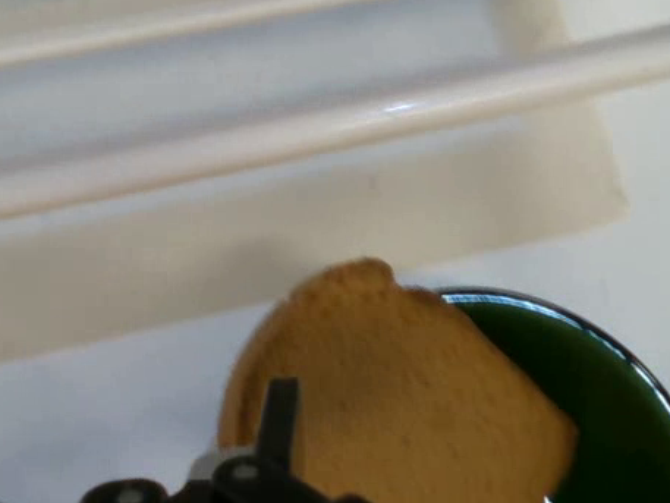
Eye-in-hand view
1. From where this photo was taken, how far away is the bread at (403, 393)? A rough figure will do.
approx. 313 mm
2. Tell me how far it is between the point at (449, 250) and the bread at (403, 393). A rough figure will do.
approx. 111 mm
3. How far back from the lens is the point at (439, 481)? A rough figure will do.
approx. 313 mm
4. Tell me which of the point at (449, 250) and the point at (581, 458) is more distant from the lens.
the point at (449, 250)
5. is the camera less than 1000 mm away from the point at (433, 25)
yes
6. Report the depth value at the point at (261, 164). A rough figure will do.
approx. 308 mm
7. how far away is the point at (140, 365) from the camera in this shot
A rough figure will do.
approx. 384 mm
